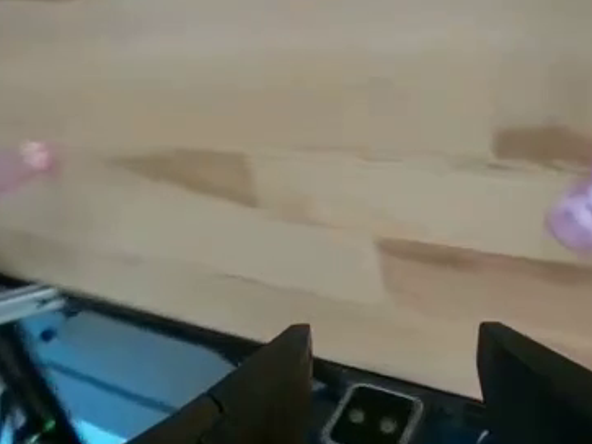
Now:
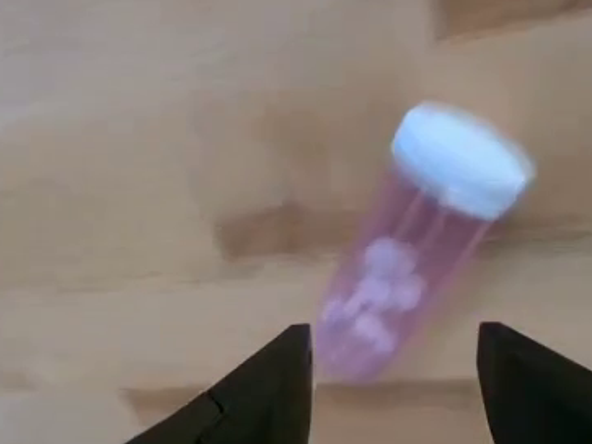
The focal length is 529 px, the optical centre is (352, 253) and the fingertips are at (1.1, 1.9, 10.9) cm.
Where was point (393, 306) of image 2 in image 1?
out of view
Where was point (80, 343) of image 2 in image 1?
[361, 199]
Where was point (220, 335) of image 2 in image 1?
[468, 209]
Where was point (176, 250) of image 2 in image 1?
[457, 144]
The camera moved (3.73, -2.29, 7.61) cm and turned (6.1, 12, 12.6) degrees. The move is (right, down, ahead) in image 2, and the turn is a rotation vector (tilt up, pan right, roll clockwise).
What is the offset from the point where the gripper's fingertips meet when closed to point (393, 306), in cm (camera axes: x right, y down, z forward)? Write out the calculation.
In image 1: out of view, so can't triangulate
Depth by eye ~ 13.0 cm
Right of the camera = (x - centre x) * depth / focal length = (393 - 352) * 13.0 / 529 = 1.0 cm
Down from the camera = (y - centre y) * depth / focal length = (306 - 253) * 13.0 / 529 = 1.3 cm
Offset = (right, down, depth) - fingertips = (1.0, 1.3, 13.0) - (1.1, 1.9, 10.9) = (-0.1, -0.6, 2.1) cm
Between the fingers? no
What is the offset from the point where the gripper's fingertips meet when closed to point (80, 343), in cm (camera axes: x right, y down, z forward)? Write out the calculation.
In image 1: (361, 199)
Lens distortion: small
Without the rotation = (361, 199) rotated by (-6.1, -12, -12.6) degrees = (244, 266)
Shift in x = 244 - 80 = 164 px
Pixels from centre = 244 - 352 = -108 px
Depth = (focal length * move right - pixels from centre * move ahead) / shift = (529 * 3.73 - (-108) * 7.61) / 164 = (1973.17 - (-821.88)) / 164 = 2795.05 / 164 = 17.0 cm
Right of the camera = (x - centre x) * depth / focal length = (80 - 352) * 17.0 / 529 = -8.7 cm
Down from the camera = (y - centre y) * depth / focal length = (343 - 253) * 17.0 / 529 = 2.9 cm
Offset = (right, down, depth) - fingertips = (-8.7, 2.9, 17.0) - (1.1, 1.9, 10.9) = (-9.8, 1.0, 6.1) cm
Between the fingers? no
